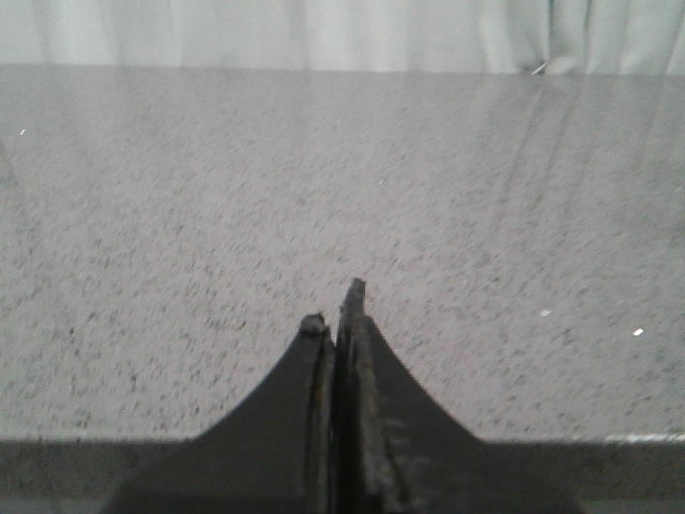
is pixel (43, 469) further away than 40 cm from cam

Nope.

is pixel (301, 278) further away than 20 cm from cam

Yep.

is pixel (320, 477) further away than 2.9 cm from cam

Yep.

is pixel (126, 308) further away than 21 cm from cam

Yep.

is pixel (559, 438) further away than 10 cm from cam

Yep.

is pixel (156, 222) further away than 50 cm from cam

Nope.

